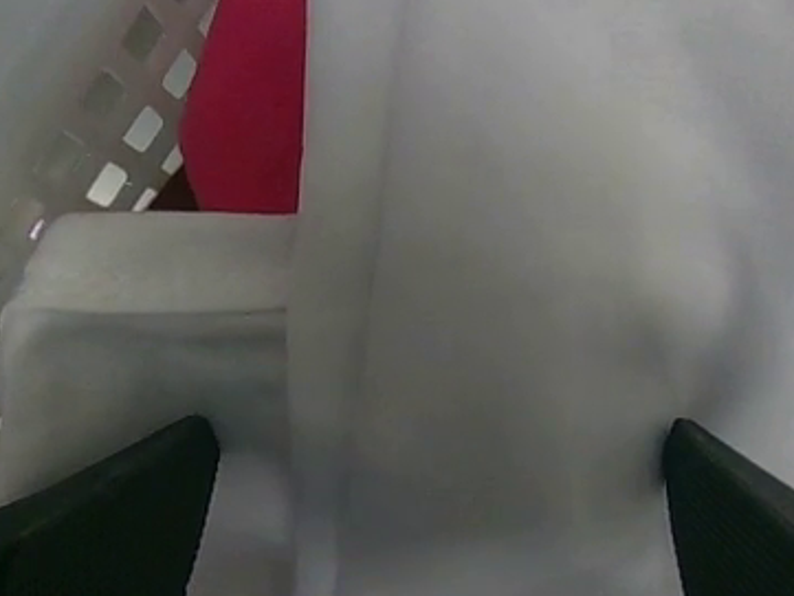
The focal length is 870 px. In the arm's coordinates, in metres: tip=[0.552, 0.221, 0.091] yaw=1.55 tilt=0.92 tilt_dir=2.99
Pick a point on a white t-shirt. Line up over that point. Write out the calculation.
White t-shirt: at (645, 133)
Going straight down, the gripper lands at: (433, 434)
Gap right in the picture ≈ 0.025 m
Gap up in the picture ≈ 0.045 m
Picture right, in the arm's axes = (cos(yaw), sin(yaw)) = (cos(1.55), sin(1.55)) = (0.021, 1.000)
Picture up, in the arm's axes = (-sin(yaw), cos(yaw)) = (-1.000, 0.021)
Move = gap right × picture right + gap up × picture up = 0.025 × (0.021, 1.000) + 0.045 × (-1.000, 0.021) = (-0.044, 0.026) m
New position = tip + move = (0.552, 0.221) + (-0.044, 0.026) = (0.508, 0.247) m
Distance to move = √((-0.044)² + 0.026²) = 0.051 m
Lined up before the move (within 0.02 m)? 0.051 ≥ 0.02, so no
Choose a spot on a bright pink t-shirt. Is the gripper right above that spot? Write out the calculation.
Bright pink t-shirt: at (249, 67)
Going straight down, the gripper lands at: (433, 434)
Gap right in the picture ≈ -0.031 m
Gap up in the picture ≈ 0.055 m
Picture right, in the arm's axes = (cos(yaw), sin(yaw)) = (cos(1.55), sin(1.55)) = (0.021, 1.000)
Picture up, in the arm's axes = (-sin(yaw), cos(yaw)) = (-1.000, 0.021)
Move = gap right × picture right + gap up × picture up = -0.031 × (0.021, 1.000) + 0.055 × (-1.000, 0.021) = (-0.056, -0.030) m
New position = tip + move = (0.552, 0.221) + (-0.056, -0.030) = (0.496, 0.191) m
Distance to move = √((-0.056)² + (-0.030)²) = 0.064 m
Lined up (within 0.02 m)? 0.064 ≥ 0.02, so no
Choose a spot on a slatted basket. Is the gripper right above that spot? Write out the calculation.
Slatted basket: at (7, 89)
Going straight down, the gripper lands at: (433, 434)
Gap right in the picture ≈ -0.059 m
Gap up in the picture ≈ 0.046 m
Picture right, in the arm's axes = (cos(yaw), sin(yaw)) = (cos(1.55), sin(1.55)) = (0.021, 1.000)
Picture up, in the arm's axes = (-sin(yaw), cos(yaw)) = (-1.000, 0.021)
Move = gap right × picture right + gap up × picture up = -0.059 × (0.021, 1.000) + 0.046 × (-1.000, 0.021) = (-0.047, -0.058) m
New position = tip + move = (0.552, 0.221) + (-0.047, -0.058) = (0.505, 0.163) m
Distance to move = √((-0.047)² + (-0.058)²) = 0.075 m
Lined up (within 0.02 m)? 0.075 ≥ 0.02, so no
